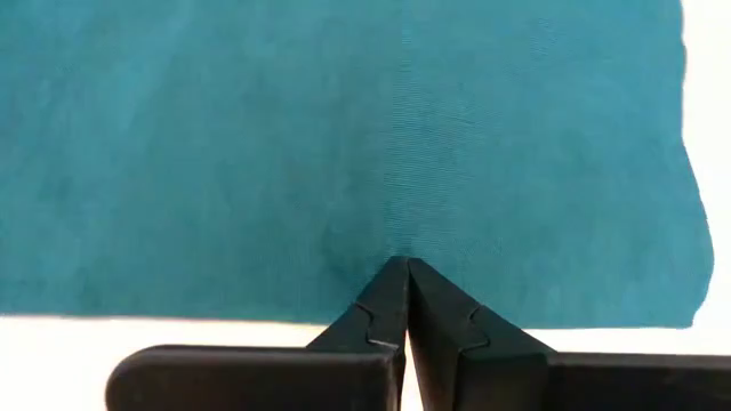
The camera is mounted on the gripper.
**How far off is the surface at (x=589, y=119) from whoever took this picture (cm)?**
11.1 cm.

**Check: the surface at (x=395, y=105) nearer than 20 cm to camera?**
yes

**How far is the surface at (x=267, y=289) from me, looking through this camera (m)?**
I'd estimate 0.095 m.

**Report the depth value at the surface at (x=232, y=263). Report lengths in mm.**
Around 92 mm.

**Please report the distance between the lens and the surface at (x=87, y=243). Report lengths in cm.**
Around 8.7 cm.

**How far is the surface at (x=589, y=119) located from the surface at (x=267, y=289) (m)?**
Estimated: 0.106 m.

